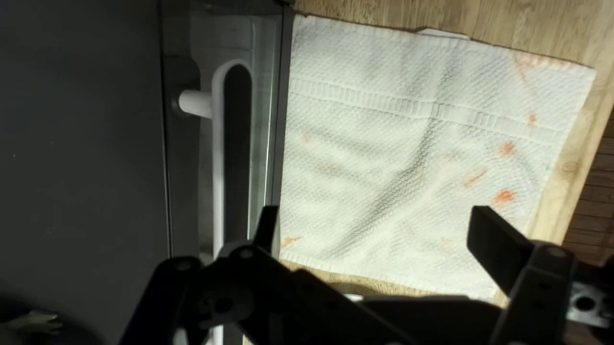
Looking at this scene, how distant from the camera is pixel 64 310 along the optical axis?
22.7 cm

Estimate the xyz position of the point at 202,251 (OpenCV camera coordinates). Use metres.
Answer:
(-0.068, 0.050, 0.224)

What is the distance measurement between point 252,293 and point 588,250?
1.610 metres

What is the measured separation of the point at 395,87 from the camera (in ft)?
1.135

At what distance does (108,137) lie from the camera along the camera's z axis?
18.0 centimetres

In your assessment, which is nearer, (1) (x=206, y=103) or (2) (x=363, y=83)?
(1) (x=206, y=103)

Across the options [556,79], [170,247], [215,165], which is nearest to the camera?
[215,165]

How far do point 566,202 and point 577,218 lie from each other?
1.151 m

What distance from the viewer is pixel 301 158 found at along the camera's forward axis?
1.247 ft

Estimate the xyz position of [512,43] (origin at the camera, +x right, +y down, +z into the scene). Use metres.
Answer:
(0.185, -0.120, 0.321)

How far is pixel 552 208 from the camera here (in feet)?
1.203

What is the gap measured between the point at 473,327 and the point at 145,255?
179 mm

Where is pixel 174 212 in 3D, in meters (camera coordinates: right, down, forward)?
(-0.075, 0.021, 0.196)

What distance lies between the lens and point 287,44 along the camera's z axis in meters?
0.315

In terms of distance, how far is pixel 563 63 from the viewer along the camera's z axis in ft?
1.042

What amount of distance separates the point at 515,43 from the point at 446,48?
2.40 inches

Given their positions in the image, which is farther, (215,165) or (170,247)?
(170,247)

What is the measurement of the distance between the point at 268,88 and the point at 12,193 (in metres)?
0.192

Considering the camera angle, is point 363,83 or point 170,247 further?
point 363,83

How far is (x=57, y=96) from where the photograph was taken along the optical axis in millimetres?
175

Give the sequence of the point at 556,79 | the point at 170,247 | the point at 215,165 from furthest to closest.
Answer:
the point at 556,79 → the point at 170,247 → the point at 215,165

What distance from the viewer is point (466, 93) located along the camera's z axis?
0.338 meters

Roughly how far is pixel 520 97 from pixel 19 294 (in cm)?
42.5
